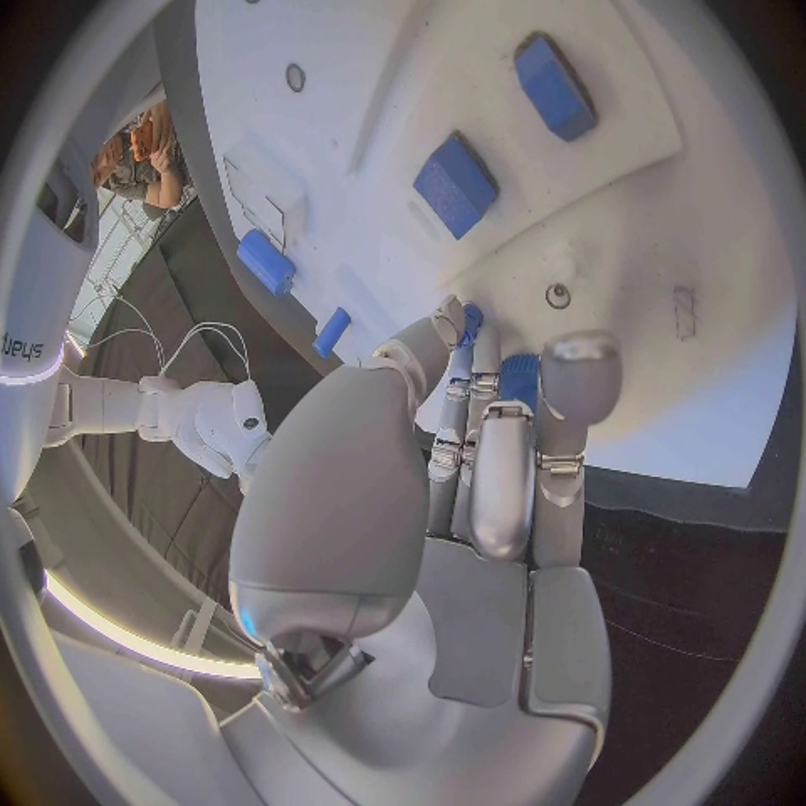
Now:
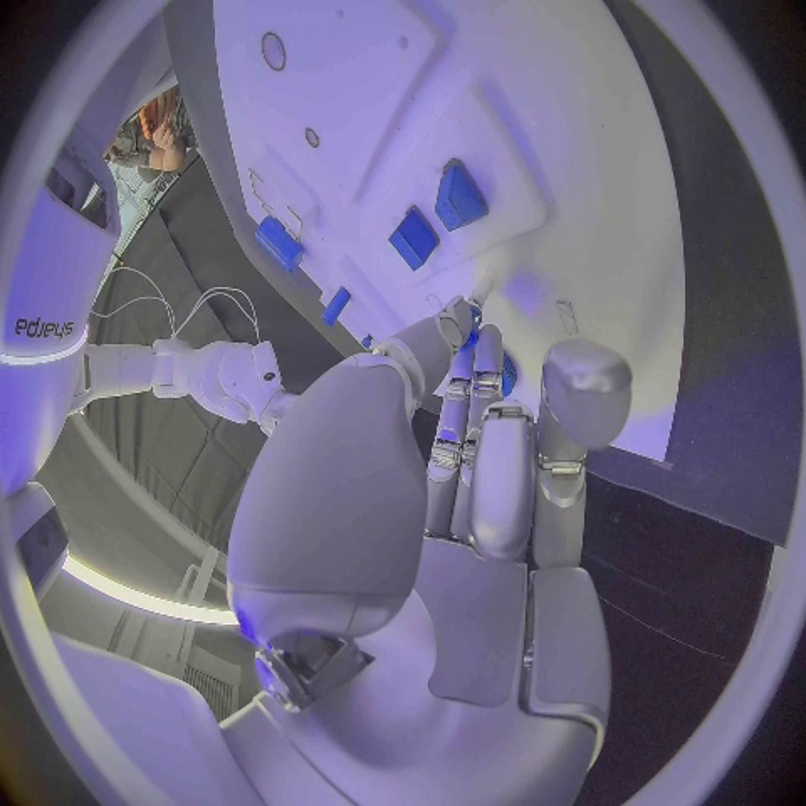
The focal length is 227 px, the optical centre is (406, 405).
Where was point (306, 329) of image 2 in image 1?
[306, 373]
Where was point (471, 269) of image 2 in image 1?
[540, 247]
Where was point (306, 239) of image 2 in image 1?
[294, 251]
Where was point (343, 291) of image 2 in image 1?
[341, 313]
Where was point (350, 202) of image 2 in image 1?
[347, 165]
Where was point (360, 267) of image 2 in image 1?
[361, 278]
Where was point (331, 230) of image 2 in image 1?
[323, 230]
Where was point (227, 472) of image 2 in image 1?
[224, 520]
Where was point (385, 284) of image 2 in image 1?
[396, 297]
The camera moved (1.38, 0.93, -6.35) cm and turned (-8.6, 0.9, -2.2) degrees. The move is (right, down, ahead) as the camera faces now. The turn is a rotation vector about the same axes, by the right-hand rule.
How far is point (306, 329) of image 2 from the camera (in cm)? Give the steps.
Same point in image 1: (306, 373)
Lens distortion: too large to triangulate
Depth: about 99.3 cm
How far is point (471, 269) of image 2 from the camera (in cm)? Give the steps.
Same point in image 1: (540, 247)
Lens distortion: too large to triangulate
Depth: about 12.9 cm
